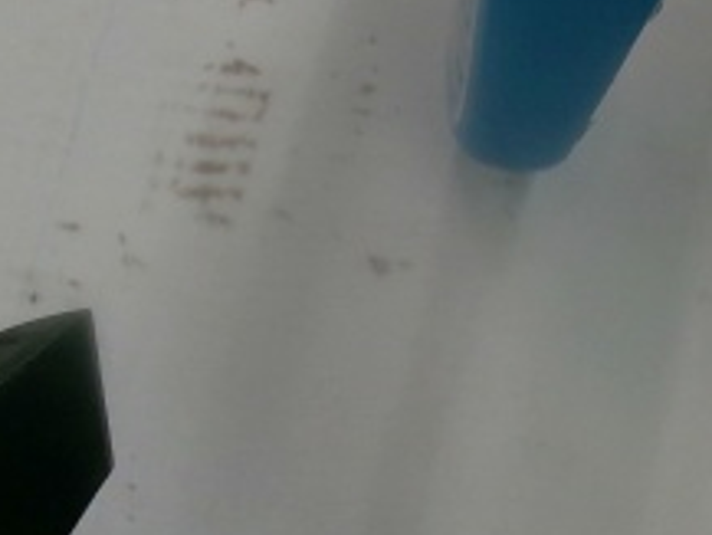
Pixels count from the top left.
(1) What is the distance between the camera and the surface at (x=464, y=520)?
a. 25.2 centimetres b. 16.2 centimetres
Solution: a. 25.2 centimetres
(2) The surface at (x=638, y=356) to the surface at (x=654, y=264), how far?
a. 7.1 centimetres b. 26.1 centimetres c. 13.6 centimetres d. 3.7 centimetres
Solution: d. 3.7 centimetres
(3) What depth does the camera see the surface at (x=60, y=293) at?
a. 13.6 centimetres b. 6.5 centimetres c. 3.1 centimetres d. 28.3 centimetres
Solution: d. 28.3 centimetres
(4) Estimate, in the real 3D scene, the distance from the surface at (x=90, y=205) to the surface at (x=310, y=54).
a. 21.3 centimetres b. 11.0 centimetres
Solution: b. 11.0 centimetres
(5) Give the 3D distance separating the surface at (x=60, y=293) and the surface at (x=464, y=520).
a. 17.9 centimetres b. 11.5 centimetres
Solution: a. 17.9 centimetres
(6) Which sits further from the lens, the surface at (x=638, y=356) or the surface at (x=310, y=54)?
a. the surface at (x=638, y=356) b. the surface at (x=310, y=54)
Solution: b. the surface at (x=310, y=54)
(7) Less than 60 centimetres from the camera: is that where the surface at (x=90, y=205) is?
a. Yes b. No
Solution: a. Yes
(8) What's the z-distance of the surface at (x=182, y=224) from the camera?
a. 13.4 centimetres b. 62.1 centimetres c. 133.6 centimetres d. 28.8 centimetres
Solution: d. 28.8 centimetres
